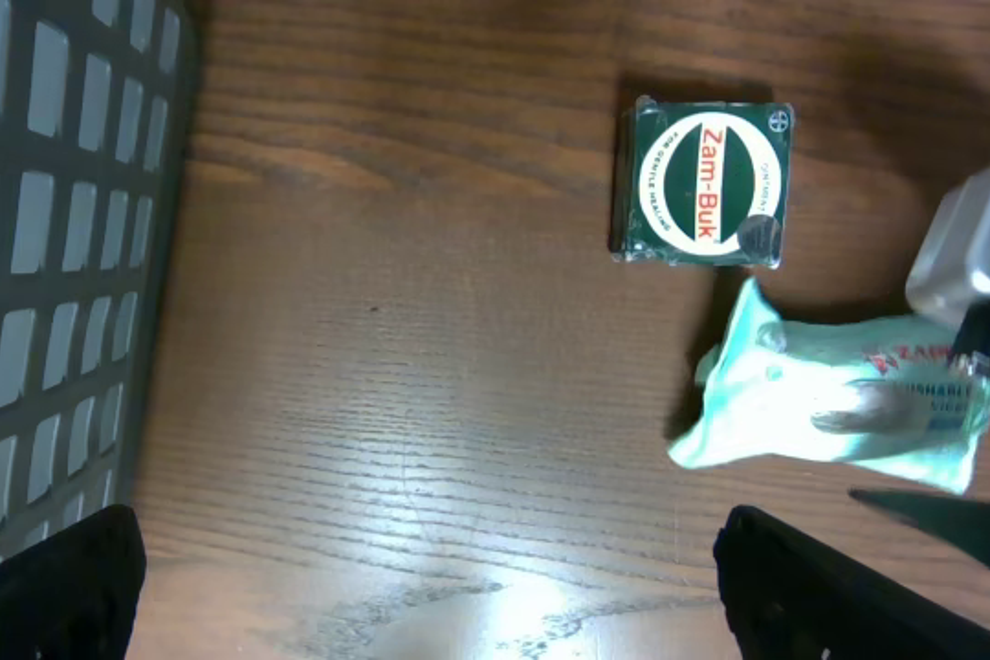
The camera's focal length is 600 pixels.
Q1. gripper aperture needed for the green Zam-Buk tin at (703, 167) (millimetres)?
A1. 65mm

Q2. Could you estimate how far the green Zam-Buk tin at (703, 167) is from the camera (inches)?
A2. 9.2in

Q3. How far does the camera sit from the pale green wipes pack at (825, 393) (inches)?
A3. 9.0in

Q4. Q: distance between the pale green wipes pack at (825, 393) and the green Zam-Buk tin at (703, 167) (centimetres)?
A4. 9.9cm

